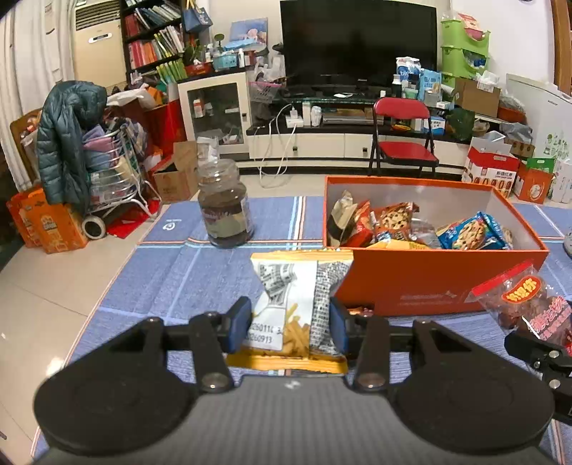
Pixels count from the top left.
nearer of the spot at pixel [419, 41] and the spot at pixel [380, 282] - the spot at pixel [380, 282]
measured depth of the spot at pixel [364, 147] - 1.4 meters
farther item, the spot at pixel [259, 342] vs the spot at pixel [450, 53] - the spot at pixel [450, 53]
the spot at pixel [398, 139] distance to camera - 1.4 meters
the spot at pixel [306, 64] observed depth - 1.5 meters
